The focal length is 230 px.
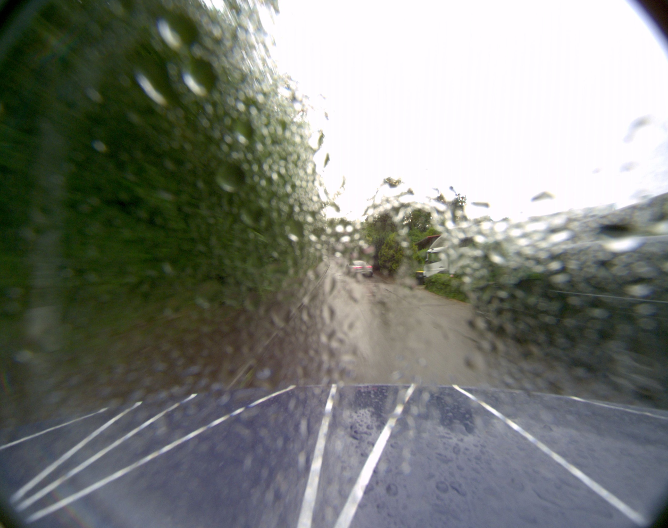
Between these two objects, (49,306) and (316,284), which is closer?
(49,306)

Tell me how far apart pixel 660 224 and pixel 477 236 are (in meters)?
7.06

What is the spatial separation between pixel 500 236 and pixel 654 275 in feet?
33.9

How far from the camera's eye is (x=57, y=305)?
8.21ft

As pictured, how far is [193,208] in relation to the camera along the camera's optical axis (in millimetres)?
4759

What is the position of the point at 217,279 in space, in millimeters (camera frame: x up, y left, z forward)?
(-306, 2742, 5468)

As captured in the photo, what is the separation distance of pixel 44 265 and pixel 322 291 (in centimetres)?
1124

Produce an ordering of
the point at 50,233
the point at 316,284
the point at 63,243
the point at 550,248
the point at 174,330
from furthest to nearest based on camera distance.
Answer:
the point at 316,284 → the point at 550,248 → the point at 174,330 → the point at 63,243 → the point at 50,233

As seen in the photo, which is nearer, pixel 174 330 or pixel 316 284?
pixel 174 330

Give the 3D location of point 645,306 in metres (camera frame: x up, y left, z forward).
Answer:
(-0.45, -3.56, 2.69)

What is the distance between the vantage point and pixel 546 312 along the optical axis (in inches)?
142

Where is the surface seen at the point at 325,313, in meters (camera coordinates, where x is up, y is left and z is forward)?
(-1.52, 0.31, 7.66)

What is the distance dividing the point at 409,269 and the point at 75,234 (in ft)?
60.5

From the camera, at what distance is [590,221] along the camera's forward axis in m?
9.37

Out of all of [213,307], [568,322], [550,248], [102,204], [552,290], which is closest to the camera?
[102,204]

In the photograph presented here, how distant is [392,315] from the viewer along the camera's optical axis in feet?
26.7

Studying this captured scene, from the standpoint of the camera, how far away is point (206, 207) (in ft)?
15.2

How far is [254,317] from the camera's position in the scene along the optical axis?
22.0 ft

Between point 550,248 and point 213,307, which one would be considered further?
point 550,248

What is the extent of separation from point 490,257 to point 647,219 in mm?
3816

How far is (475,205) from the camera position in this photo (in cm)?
7956

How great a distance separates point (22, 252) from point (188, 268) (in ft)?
6.44

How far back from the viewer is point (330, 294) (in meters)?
11.9
